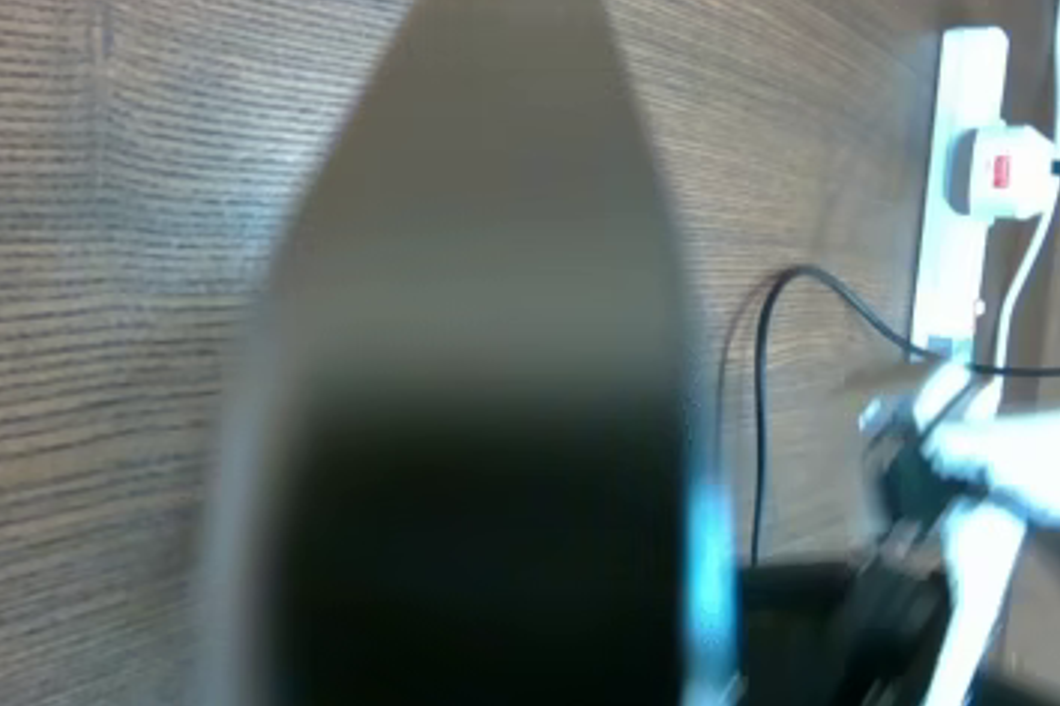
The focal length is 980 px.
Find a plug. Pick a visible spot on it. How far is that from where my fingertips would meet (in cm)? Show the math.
Where the fingertips would meet: pixel (501, 699), depth ≈ 9.5 cm
Plug: pixel (1010, 186), depth ≈ 50.9 cm
Forward = object depth − fingertip depth = 50.9 − 9.5 = 41.4 cm
Right of the fingertips ≈ 26.4 cm
Down from the fingertips ≈ -12.3 cm
Straight-line distance = √(forward² + right² + down²) = √(41.4² + 26.4² + (-12.3)²) = 50.6 cm
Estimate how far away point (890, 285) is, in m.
0.513
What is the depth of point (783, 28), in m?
0.376
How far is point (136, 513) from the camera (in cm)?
18.4
